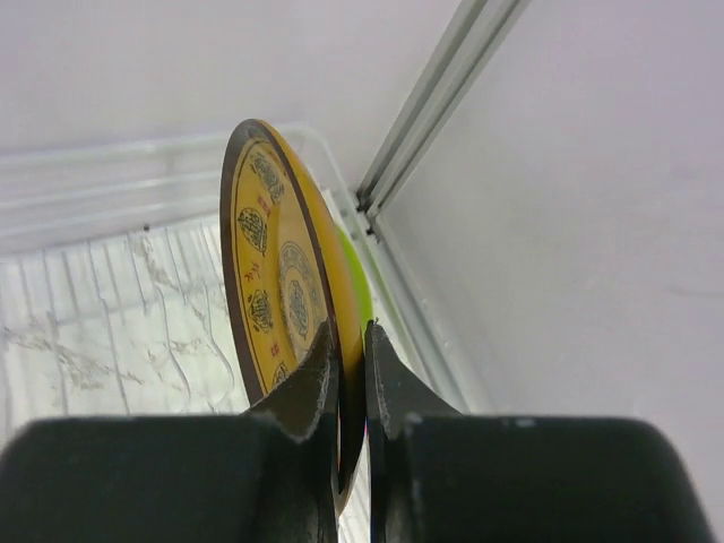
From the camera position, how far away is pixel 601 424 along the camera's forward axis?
0.034 m

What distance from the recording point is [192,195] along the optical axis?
14.79 inches

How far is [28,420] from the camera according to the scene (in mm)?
313

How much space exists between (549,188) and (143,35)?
0.901ft

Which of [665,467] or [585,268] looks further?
[585,268]

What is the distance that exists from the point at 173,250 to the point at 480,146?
0.281 metres

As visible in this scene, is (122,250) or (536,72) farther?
(122,250)

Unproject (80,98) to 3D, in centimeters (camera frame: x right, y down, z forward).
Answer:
(-16.1, -10.0, 25.3)

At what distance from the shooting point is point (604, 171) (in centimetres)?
27.9

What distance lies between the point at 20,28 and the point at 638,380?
1.341 feet

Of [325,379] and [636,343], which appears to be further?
[636,343]

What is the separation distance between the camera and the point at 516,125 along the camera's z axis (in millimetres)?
327

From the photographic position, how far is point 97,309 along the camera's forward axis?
357 millimetres

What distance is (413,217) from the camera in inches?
18.75

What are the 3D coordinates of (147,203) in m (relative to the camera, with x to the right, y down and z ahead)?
(-0.174, -0.057, 0.360)

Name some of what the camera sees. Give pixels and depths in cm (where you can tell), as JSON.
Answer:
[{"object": "yellow patterned plate", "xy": [278, 283], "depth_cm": 21.0}, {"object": "lime-green plate", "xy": [360, 296]}]

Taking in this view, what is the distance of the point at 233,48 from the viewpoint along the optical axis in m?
0.265

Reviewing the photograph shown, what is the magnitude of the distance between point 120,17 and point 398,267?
1.149 ft
